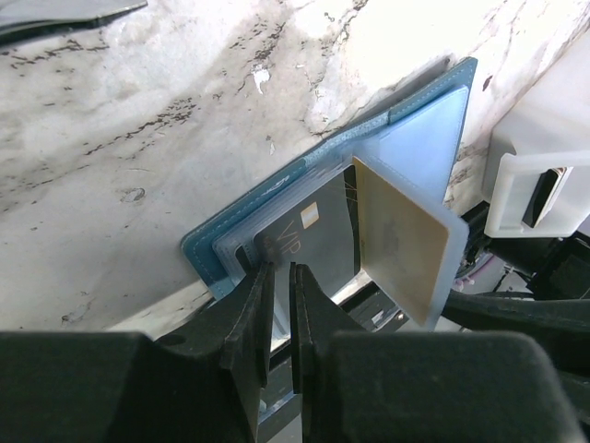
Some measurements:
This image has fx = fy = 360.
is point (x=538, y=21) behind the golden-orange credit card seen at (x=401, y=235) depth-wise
yes
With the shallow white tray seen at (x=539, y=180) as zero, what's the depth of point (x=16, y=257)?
Just about -17.0 centimetres.
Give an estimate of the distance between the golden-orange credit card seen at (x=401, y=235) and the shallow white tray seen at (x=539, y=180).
Best guess: 18.2 centimetres.
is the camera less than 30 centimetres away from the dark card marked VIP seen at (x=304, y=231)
yes
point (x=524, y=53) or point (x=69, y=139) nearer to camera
The nearer one is point (x=69, y=139).
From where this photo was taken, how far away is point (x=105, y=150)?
Close to 9.3 centimetres.
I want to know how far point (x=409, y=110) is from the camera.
Somewhere near 15.8 centimetres.
